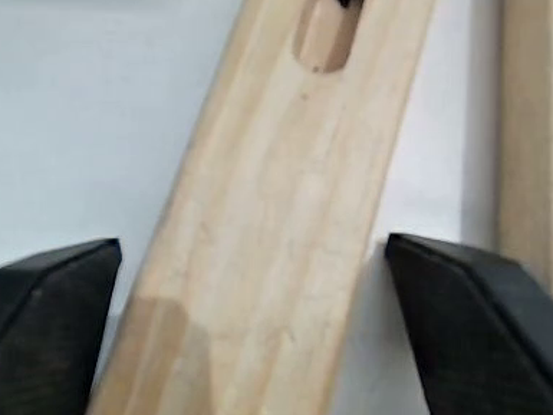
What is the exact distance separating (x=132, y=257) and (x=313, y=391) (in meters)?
0.050

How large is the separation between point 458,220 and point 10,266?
0.091m

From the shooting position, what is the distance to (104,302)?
0.087 meters

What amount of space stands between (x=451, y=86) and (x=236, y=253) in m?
0.068

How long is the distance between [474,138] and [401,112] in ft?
0.091

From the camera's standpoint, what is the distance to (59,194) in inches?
3.88

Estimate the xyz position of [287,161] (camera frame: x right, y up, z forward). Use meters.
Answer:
(0.002, 0.009, 0.086)

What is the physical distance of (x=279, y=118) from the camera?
8.8 centimetres

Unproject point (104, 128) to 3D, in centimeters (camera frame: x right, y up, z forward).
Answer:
(-4.2, 1.9, 10.4)

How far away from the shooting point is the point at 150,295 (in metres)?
0.078

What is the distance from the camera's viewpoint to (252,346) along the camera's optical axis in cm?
7.5

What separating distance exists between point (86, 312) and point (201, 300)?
0.023 metres

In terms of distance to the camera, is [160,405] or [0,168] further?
[0,168]

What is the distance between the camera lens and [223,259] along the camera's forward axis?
0.079 metres

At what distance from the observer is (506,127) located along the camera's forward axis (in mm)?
105

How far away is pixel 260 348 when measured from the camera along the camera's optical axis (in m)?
0.075

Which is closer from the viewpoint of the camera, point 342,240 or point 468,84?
point 342,240

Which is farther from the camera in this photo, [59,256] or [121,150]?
[121,150]

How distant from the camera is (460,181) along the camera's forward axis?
0.104 meters

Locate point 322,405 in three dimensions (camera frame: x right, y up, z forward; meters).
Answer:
(0.008, -0.033, 0.073)

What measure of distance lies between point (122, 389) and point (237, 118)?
2.19 inches
